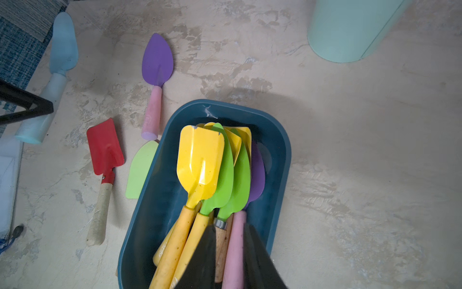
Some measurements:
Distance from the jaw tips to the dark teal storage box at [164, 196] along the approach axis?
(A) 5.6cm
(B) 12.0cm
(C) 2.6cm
B
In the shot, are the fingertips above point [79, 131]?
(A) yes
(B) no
B
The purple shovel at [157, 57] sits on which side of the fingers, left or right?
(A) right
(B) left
B
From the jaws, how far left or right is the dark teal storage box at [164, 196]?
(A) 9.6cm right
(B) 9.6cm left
B
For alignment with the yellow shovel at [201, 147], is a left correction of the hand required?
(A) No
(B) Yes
B
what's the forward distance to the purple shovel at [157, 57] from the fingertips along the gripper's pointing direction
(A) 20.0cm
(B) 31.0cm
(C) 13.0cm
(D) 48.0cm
B
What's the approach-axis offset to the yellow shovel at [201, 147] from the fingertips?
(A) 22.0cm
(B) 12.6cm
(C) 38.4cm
B
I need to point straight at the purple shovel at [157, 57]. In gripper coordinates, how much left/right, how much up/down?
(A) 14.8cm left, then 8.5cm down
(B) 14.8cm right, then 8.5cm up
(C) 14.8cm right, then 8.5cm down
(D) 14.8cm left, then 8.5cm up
D
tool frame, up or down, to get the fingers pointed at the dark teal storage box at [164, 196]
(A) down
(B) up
A
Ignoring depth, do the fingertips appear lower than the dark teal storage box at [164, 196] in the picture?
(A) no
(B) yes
B
